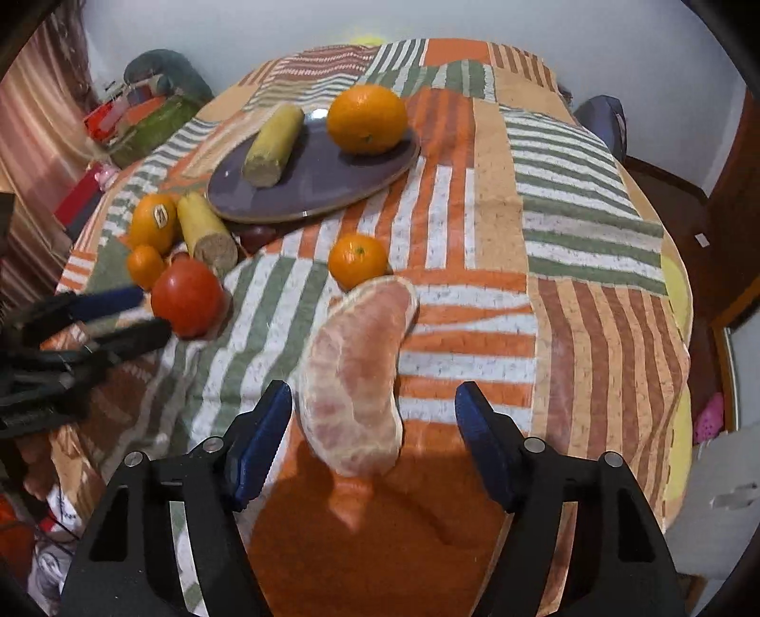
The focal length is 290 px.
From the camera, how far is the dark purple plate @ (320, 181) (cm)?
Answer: 22.3 cm.
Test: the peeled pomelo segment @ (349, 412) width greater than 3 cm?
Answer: yes
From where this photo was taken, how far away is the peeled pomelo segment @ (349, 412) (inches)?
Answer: Close to 4.5 in.
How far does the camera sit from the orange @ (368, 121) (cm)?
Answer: Looks like 19.3 cm.
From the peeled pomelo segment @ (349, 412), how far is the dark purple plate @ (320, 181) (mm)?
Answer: Approximately 189 mm.
